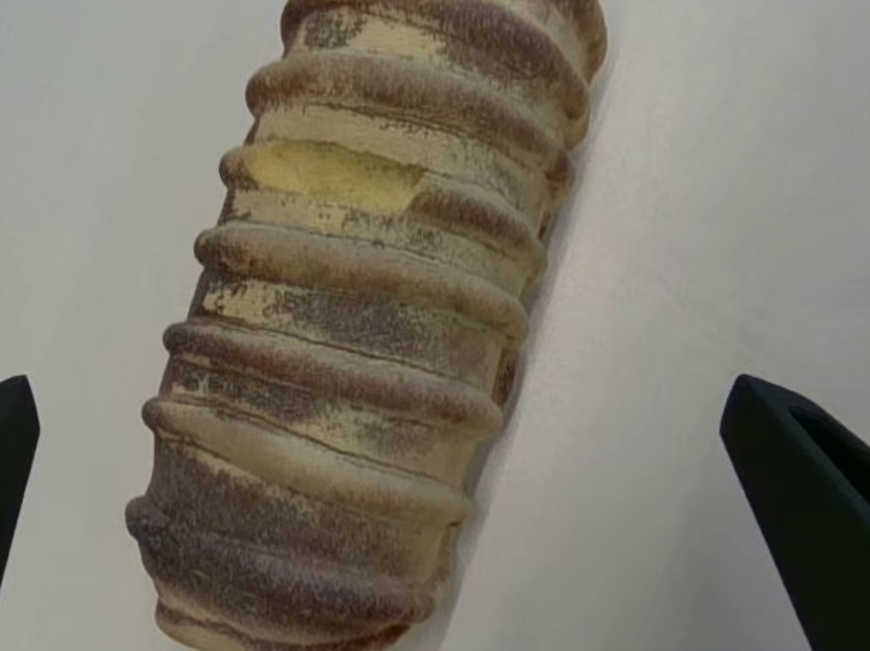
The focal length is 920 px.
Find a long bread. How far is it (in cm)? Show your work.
Pixel: (368, 292)
Opposite edges: (198, 237), (523, 344)
Span in pixels = sqrt((523 - 198)^2 + (344 - 237)^2) = 342 px
Real span ≈ 6.7 cm
Distance from the camera = focal length * real span / span in pixels = 920 * 6.7 / 342 = 18.0 cm
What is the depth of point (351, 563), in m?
0.167
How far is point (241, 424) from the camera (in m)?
0.168
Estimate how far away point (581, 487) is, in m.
0.192
